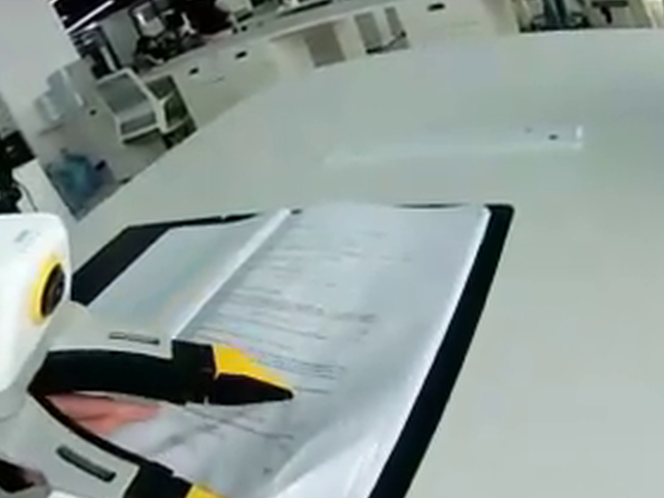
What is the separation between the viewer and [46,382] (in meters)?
0.197

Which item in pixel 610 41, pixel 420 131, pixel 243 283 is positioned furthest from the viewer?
pixel 610 41

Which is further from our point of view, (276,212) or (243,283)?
(276,212)

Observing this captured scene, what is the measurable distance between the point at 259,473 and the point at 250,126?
0.724 metres

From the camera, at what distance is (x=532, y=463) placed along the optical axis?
194mm

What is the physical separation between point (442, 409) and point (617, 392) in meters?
0.091

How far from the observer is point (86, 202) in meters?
3.663

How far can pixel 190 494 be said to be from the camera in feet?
0.566

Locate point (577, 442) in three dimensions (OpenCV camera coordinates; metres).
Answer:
(0.114, 0.080, 0.195)

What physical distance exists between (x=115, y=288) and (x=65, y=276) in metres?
0.320

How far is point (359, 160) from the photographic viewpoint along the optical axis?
0.551m

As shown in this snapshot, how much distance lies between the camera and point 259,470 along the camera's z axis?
0.218 metres

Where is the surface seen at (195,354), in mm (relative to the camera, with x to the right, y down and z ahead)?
(-69, 53, 244)

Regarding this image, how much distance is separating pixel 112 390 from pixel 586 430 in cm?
22.8

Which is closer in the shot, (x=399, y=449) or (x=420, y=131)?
(x=399, y=449)

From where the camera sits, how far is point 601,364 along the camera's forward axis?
22.7cm

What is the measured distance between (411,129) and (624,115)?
25.6 cm

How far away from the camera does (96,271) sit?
541 millimetres

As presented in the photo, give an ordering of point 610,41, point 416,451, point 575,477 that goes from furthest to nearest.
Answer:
point 610,41 > point 416,451 > point 575,477

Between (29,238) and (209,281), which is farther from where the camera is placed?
(209,281)

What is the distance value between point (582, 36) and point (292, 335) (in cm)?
84.5

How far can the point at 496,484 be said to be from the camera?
190 mm

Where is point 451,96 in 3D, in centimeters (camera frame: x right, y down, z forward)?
(16.9, -21.3, 66.0)
